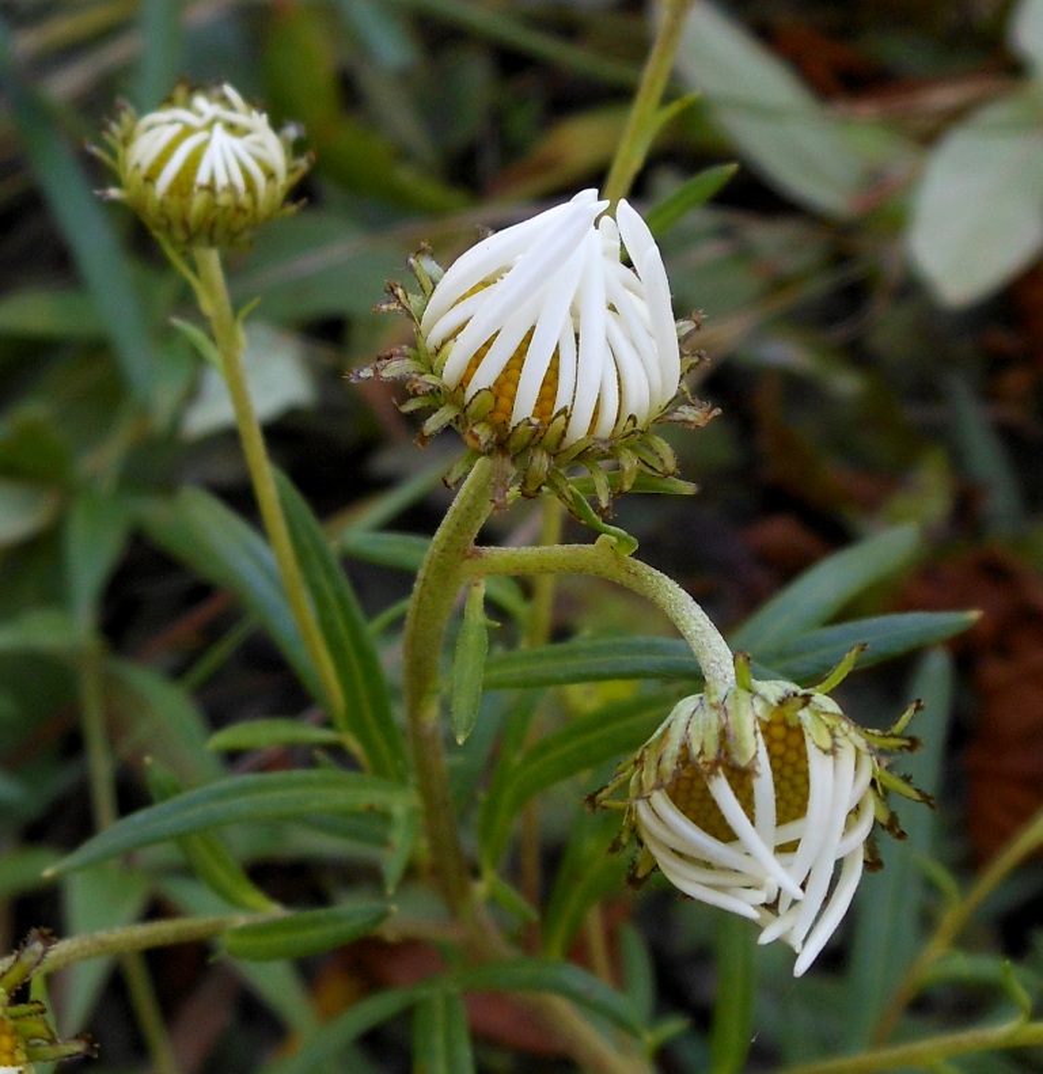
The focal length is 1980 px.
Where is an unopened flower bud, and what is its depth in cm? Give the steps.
Position in the image: (552, 345)
Endpoints: (399, 307), (685, 369)
Apparent span = √((685 - 399)² + (369 - 307)²) = 293 px
Actual span ≈ 1.8 cm
Distance from the camera = focal length × actual span / apparent span = 1980 × 1.8 / 293 = 12.2 cm
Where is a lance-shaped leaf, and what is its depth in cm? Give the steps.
Position in the image: (243, 808)
Endpoints: (48, 871), (409, 792)
Apparent span = √((409 - 48)² + (871 - 792)²) = 370 px
Actual span ≈ 2.8 cm
Distance from the camera = focal length × actual span / apparent span = 1980 × 2.8 / 370 = 15.0 cm
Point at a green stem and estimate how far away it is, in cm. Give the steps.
Position in the image: (262, 467)
Endpoints: (201, 247), (336, 724)
Apparent span = √((336 - 201)² + (724 - 247)²) = 496 px
Actual span ≈ 3.9 cm
Distance from the camera = focal length × actual span / apparent span = 1980 × 3.9 / 496 = 15.6 cm
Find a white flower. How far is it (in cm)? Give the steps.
Position in the image: (765, 804)
Endpoints: (648, 742), (876, 864)
Apparent span = √((876 - 648)² + (864 - 742)²) = 259 px
Actual span ≈ 1.6 cm
Distance from the camera = focal length × actual span / apparent span = 1980 × 1.6 / 259 = 12.2 cm
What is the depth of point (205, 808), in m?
0.148
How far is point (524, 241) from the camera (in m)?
0.124
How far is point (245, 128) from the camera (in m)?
0.157
